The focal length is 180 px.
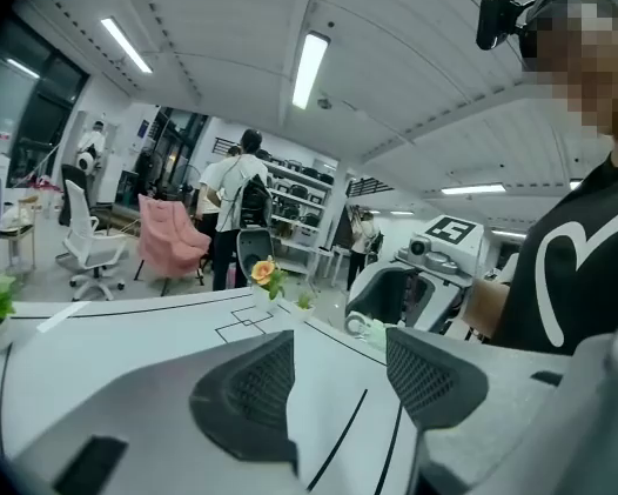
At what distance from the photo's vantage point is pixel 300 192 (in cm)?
341.3

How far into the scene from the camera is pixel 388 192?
4.888 meters

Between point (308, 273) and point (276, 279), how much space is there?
3.157 metres

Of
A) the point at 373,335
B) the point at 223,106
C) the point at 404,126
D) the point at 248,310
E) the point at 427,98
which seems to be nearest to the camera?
the point at 373,335

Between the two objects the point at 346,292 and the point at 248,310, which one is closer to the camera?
the point at 248,310

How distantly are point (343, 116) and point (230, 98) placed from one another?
2.196m

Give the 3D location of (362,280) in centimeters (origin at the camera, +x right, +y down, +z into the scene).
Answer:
(6.0, 3.8, 19.3)

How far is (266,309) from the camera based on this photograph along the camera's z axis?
1.651 ft

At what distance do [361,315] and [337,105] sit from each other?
305.0 cm

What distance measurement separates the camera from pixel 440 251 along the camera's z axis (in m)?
0.184

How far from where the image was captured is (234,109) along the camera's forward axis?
3.051 m

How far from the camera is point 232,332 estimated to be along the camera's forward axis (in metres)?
0.376

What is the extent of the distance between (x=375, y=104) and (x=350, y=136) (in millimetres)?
1090

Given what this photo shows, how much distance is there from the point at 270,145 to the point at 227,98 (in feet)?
6.267

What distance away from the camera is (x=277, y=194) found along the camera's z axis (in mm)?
3328

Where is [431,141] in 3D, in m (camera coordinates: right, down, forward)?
(1.854, -1.671, 2.101)

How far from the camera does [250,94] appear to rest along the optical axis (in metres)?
2.500

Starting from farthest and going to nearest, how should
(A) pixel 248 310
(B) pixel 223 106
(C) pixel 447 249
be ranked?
(B) pixel 223 106
(A) pixel 248 310
(C) pixel 447 249

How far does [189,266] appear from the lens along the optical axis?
5.595ft

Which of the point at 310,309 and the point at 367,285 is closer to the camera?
the point at 367,285

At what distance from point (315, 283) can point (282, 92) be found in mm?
3239

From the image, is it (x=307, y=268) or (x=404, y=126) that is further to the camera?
(x=307, y=268)

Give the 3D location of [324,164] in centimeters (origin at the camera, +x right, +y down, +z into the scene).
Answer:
(40.6, -238.0, 476.3)
